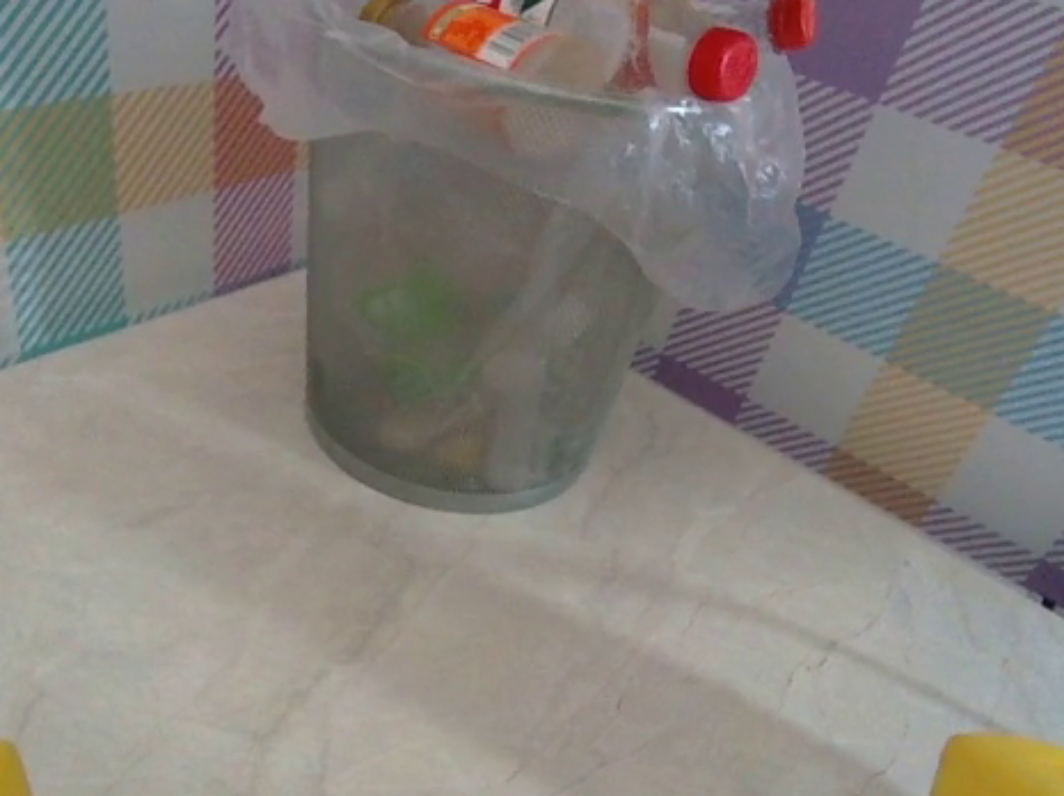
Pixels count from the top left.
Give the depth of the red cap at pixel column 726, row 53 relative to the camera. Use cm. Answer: Roughly 41.6 centimetres from the viewpoint.
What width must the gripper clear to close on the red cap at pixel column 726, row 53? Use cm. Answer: The red cap at pixel column 726, row 53: about 3.4 centimetres.
